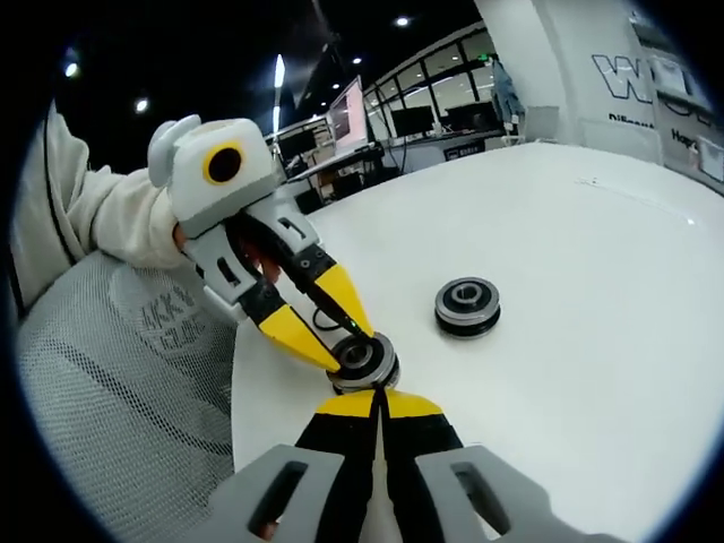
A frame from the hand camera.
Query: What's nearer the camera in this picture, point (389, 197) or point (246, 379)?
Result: point (246, 379)
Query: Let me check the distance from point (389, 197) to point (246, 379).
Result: 42.1 cm
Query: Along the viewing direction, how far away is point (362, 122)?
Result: 63.4 cm
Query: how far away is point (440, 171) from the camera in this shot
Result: 57.5 cm
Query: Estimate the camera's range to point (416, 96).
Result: 359.4 cm
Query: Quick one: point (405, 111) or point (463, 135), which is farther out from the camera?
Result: point (405, 111)
